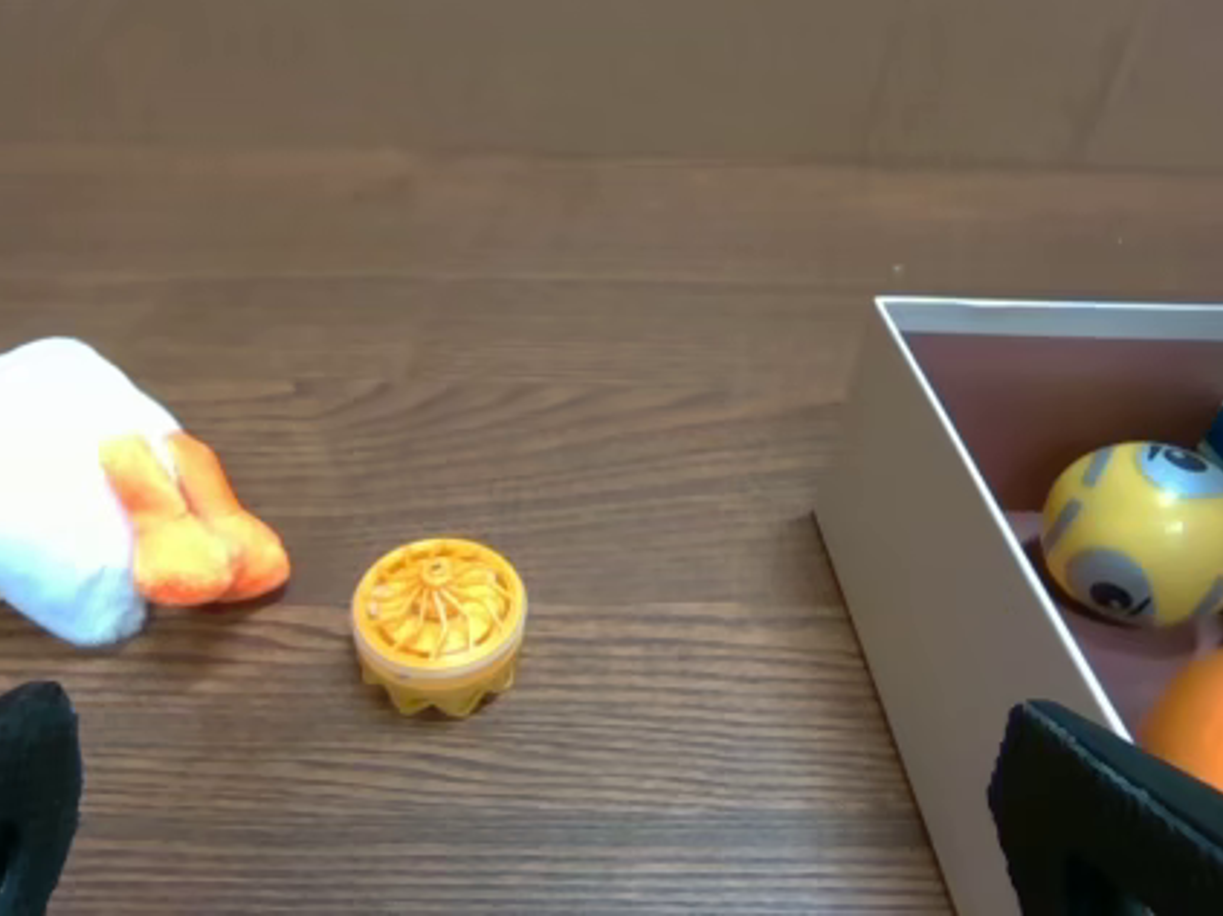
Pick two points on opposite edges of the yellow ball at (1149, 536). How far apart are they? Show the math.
Actual size ≈ 5.5 cm
Opposite edges: (1149, 444), (1149, 624)
Apparent size = 624 - 444 = 180 px
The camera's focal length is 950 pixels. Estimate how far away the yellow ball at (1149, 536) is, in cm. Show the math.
Distance from the camera = focal length · actual size / apparent size = 950 · 5.5 / 180 = 29.0 cm
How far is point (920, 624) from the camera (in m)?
0.256
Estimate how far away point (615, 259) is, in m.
0.497
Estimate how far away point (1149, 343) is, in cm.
30.7
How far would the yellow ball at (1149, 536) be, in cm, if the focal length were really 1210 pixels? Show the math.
Distance from the camera = focal length · actual size / apparent size = 1210 · 5.5 / 180 = 37.0 cm
